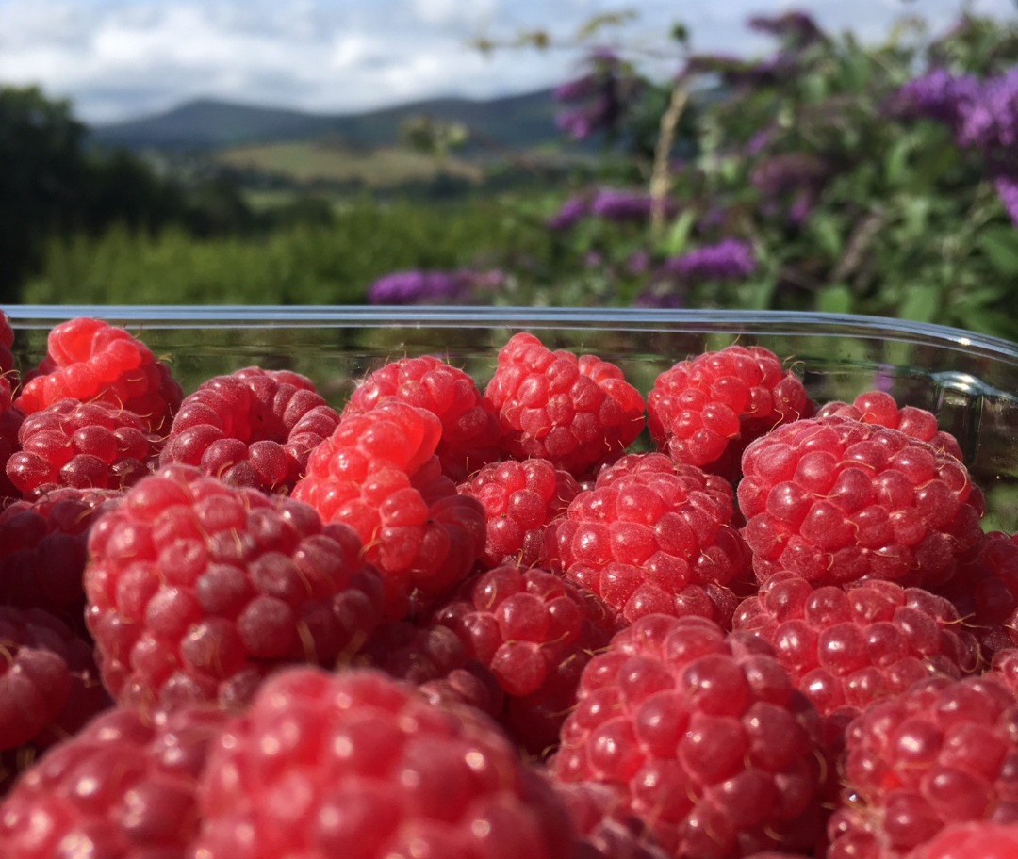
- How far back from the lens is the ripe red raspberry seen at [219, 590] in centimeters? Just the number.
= 12.3
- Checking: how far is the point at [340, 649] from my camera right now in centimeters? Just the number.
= 12.4
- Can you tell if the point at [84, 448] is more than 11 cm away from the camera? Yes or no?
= Yes
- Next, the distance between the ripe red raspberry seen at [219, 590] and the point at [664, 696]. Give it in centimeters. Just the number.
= 3.4
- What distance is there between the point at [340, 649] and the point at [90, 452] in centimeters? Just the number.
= 3.2
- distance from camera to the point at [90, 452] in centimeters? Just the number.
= 14.1
